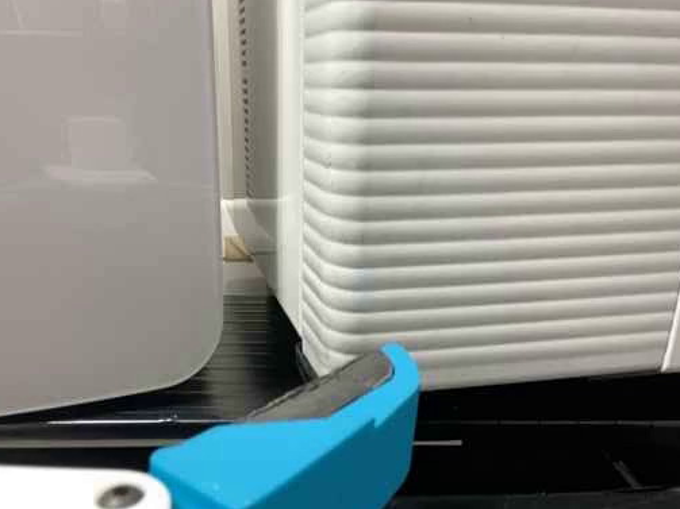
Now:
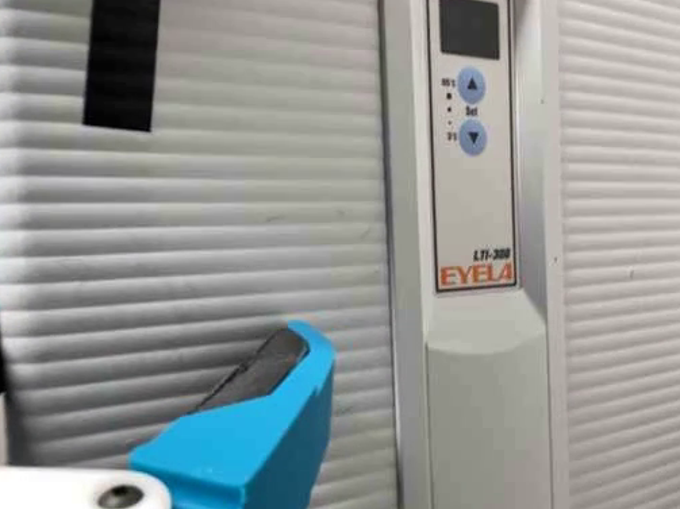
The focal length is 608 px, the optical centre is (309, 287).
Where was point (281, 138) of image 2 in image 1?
out of view
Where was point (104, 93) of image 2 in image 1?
out of view
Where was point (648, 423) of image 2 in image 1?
out of view
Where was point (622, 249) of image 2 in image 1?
out of view
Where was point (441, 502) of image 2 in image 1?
out of view
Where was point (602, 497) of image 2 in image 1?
out of view
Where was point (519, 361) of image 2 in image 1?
out of view
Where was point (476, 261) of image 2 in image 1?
out of view
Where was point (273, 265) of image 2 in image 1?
out of view
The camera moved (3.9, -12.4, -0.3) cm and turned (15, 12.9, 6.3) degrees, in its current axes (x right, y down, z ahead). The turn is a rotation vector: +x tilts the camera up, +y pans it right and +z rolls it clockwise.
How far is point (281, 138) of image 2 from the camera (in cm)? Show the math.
In image 1: out of view, so can't triangulate
Estimated depth ≈ 18.5 cm
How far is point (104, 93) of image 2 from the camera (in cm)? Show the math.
In image 1: out of view, so can't triangulate
Estimated depth ≈ 16.3 cm
